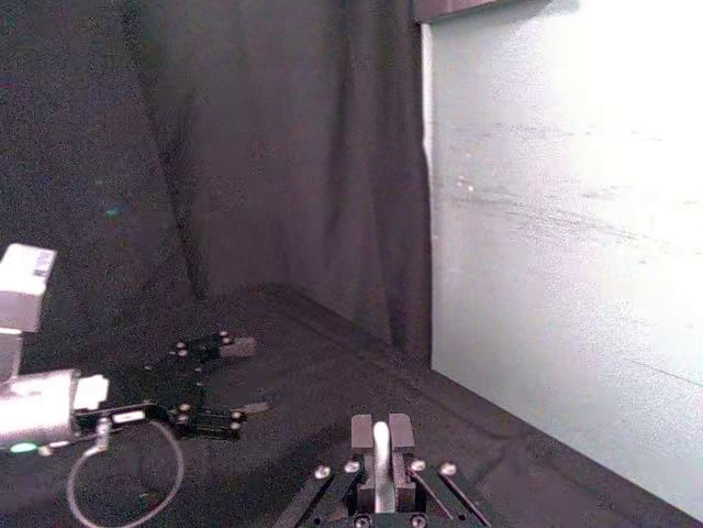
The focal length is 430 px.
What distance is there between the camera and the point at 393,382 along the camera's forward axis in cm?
55.5

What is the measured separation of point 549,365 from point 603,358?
0.337ft

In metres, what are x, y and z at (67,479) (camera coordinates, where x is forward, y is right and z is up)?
(0.440, -0.291, -0.220)

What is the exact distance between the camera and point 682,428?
2.074ft

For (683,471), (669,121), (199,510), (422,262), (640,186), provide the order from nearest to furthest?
(199,510) < (669,121) < (640,186) < (683,471) < (422,262)

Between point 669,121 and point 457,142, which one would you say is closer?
point 669,121

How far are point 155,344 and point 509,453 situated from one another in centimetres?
54.4

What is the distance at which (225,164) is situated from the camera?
794 mm

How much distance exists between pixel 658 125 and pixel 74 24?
2.706ft

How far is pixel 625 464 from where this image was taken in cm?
71.7

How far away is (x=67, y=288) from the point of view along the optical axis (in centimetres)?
71.8

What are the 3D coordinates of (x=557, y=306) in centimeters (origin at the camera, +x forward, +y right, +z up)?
(74.2, 35.6, -7.2)

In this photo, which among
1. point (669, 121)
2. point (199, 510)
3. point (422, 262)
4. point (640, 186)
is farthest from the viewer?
point (422, 262)

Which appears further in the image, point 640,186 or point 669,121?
point 640,186

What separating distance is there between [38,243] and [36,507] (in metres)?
0.424

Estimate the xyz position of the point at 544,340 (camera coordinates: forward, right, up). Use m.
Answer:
(0.779, 0.349, -0.137)

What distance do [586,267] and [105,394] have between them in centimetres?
67.3

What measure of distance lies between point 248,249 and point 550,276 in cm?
56.5

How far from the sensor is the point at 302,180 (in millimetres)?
856

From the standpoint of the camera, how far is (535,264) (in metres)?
0.755

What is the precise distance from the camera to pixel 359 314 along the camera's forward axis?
38.44 inches

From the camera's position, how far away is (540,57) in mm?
656
